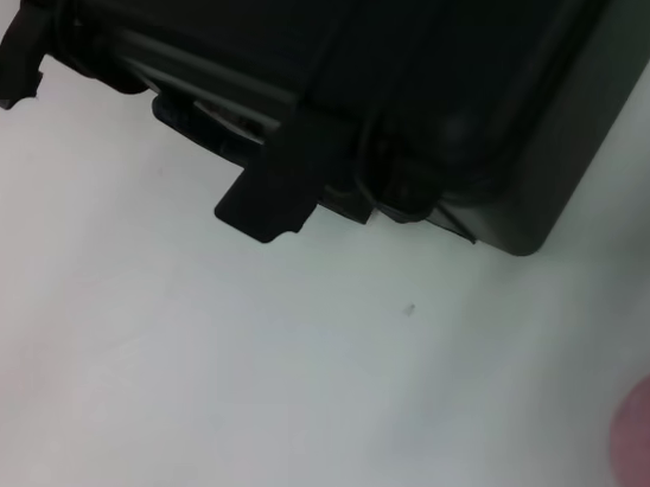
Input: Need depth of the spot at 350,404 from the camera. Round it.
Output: 0.32 m.
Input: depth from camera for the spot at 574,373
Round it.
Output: 0.30 m.
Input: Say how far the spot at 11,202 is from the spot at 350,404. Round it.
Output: 0.26 m.
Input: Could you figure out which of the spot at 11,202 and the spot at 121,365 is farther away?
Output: The spot at 11,202.
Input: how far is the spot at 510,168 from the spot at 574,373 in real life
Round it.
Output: 0.11 m.
